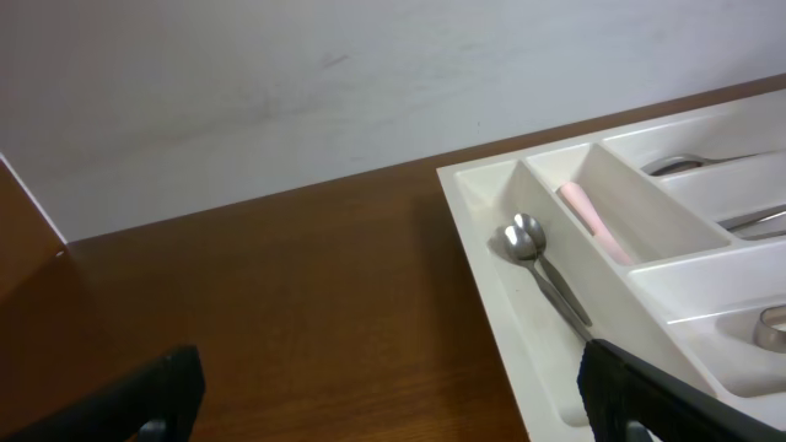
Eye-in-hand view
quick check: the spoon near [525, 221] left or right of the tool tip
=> My answer: right.
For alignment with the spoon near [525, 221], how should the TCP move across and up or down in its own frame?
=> Move the gripper 12.3 centimeters right and 9.3 centimeters down.
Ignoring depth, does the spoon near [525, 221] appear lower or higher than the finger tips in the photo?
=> The spoon near [525, 221] is higher in the photo.
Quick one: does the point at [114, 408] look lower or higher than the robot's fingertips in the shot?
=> In the shot, the point at [114, 408] appears lower than the robot's fingertips.
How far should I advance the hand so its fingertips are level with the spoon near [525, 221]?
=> Roughly 26.8 centimeters ahead of the tips.
